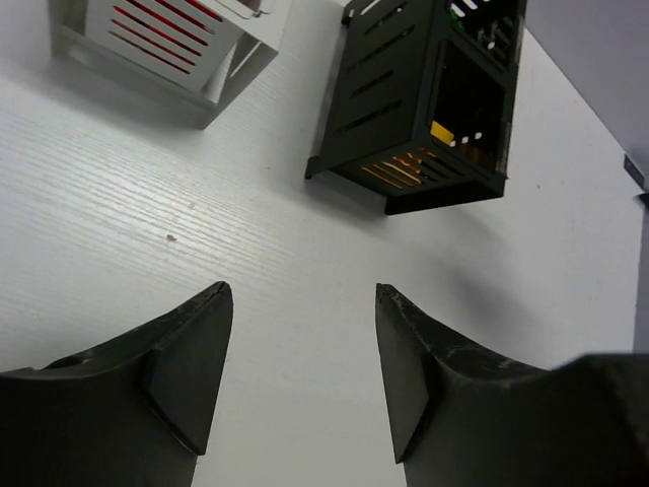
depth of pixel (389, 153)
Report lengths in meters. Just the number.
0.282
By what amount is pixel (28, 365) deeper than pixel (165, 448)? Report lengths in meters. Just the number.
0.158
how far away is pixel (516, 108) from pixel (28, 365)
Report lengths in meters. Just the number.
0.626
